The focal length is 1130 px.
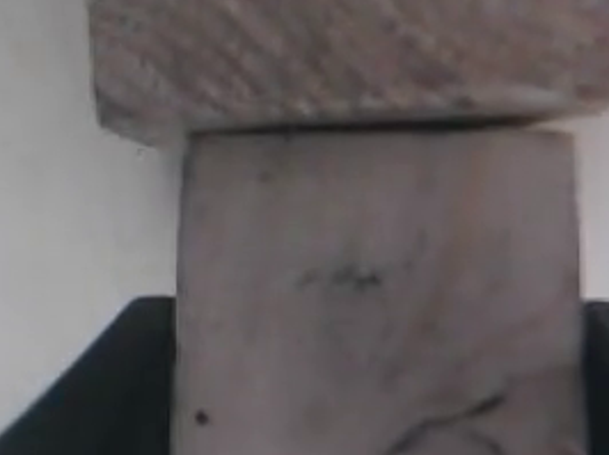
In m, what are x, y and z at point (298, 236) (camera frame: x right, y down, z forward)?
(0.000, 0.001, 0.103)

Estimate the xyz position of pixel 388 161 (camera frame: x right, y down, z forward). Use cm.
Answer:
(0.8, -0.6, 10.3)

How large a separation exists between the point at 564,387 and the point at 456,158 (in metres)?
0.022

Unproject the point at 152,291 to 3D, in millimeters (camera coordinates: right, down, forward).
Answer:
(-19, 8, 149)

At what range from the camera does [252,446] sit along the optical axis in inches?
3.85

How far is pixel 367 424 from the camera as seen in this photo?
9.9 centimetres

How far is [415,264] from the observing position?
0.102 m

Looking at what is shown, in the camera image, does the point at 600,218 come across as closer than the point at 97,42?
No

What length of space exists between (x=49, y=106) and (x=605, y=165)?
0.073 metres

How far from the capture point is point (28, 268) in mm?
150

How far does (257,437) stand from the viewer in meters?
0.098

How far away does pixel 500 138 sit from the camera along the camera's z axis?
0.337ft

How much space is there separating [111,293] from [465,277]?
6.2cm

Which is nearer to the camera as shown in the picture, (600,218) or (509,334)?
(509,334)

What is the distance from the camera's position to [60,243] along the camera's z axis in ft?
0.490

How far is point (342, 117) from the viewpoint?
0.102 meters

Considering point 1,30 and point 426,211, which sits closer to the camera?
point 426,211

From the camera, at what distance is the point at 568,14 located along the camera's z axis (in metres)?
0.101

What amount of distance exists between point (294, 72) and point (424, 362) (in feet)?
0.092

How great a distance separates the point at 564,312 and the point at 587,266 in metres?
0.047

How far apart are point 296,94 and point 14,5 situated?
0.206ft
